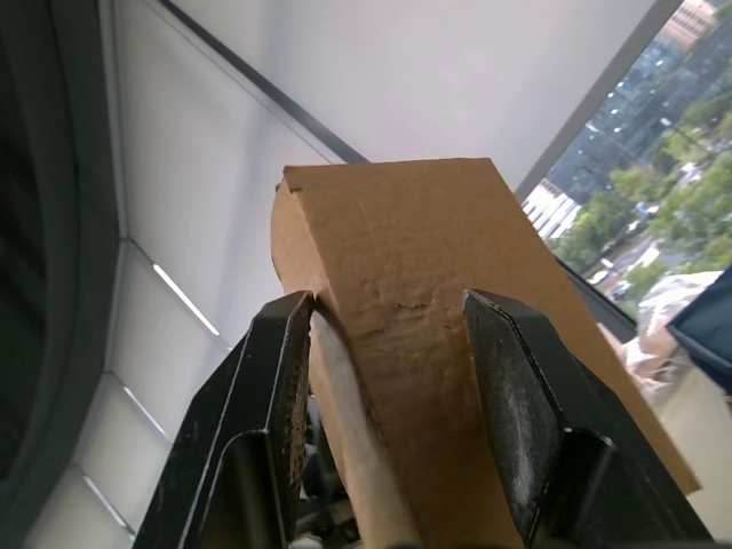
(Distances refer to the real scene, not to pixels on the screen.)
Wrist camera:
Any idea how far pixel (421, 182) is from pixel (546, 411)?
That's roughly 3.2 in.

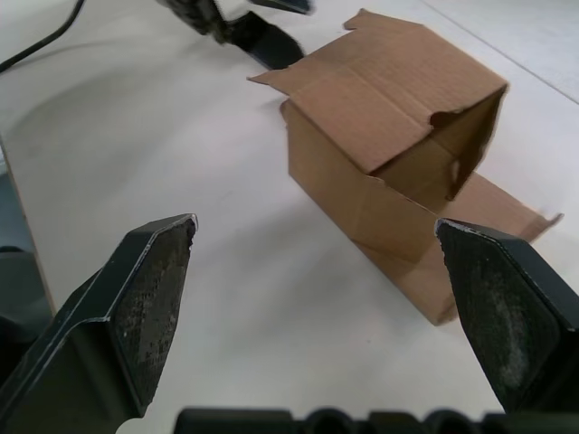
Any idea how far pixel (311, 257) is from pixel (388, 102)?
That's roughly 3.7 in.

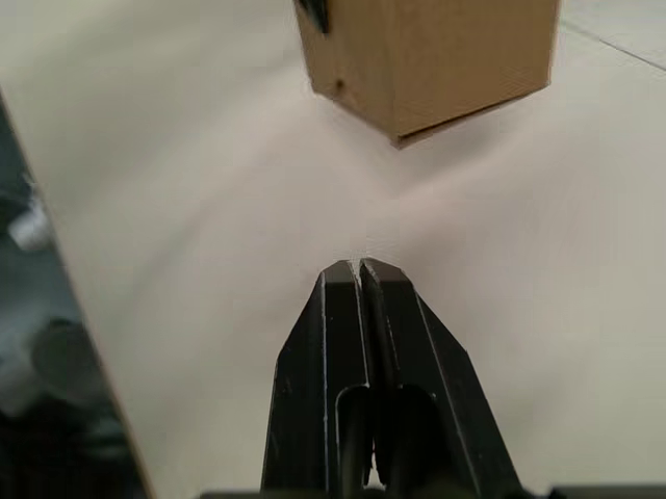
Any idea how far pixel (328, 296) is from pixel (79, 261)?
That's roughly 8.3 in.

